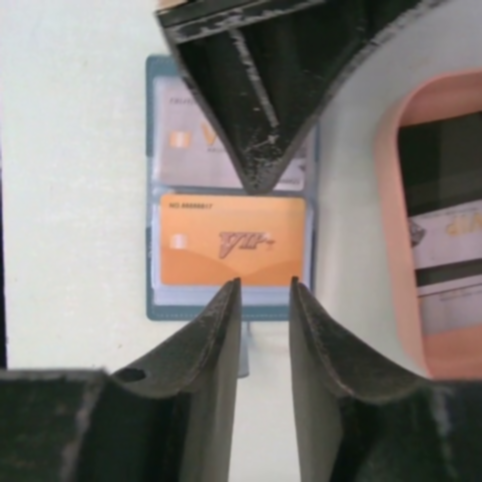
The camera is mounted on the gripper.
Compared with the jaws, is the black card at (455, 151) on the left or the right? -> right
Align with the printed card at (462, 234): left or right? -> right
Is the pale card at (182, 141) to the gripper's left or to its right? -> left
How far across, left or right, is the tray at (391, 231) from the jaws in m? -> right: 0.074
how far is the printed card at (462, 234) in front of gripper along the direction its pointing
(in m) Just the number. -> 0.096
